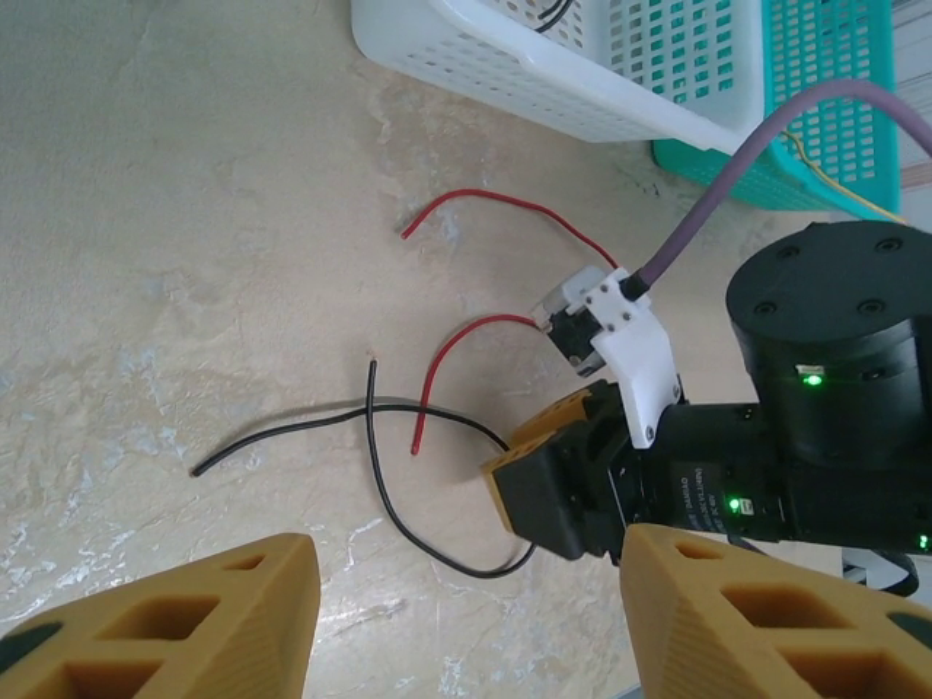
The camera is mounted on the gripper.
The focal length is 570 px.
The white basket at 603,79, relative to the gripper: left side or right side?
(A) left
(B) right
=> B
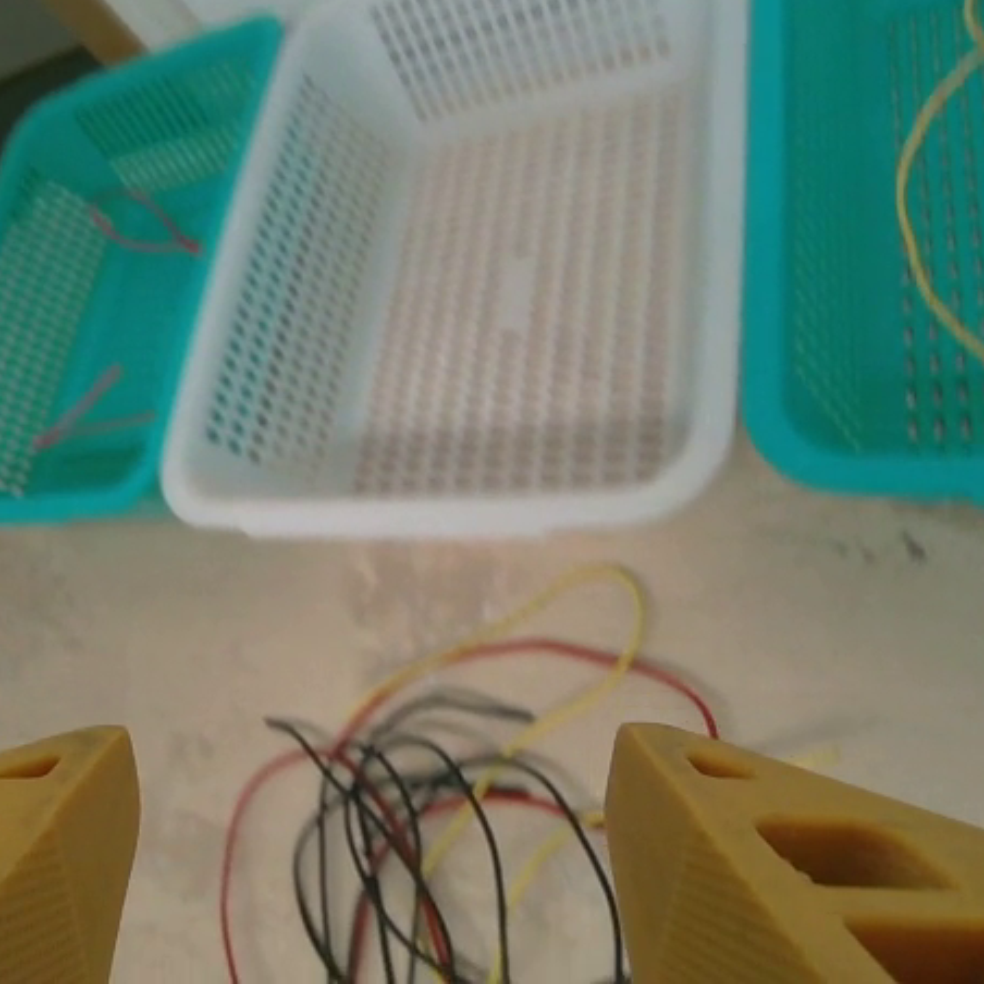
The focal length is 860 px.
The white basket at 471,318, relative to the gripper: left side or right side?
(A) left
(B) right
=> B
